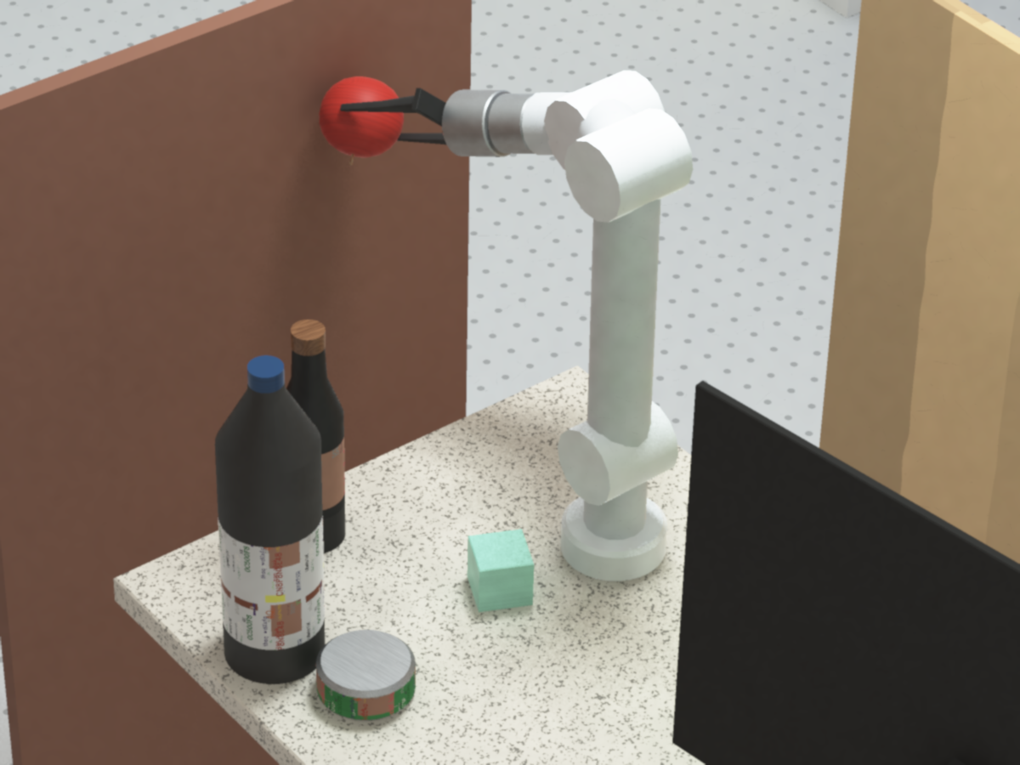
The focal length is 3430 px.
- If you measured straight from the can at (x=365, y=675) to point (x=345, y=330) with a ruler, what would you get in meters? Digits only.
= 0.55
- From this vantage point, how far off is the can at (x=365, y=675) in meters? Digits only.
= 2.91
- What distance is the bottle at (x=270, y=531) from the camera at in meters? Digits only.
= 2.84
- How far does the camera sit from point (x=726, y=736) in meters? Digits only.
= 2.68
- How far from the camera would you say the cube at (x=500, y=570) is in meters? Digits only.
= 3.00
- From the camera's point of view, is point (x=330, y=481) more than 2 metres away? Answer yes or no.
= yes
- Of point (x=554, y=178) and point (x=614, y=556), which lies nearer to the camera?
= point (x=614, y=556)
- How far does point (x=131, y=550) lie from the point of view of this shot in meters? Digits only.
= 3.34
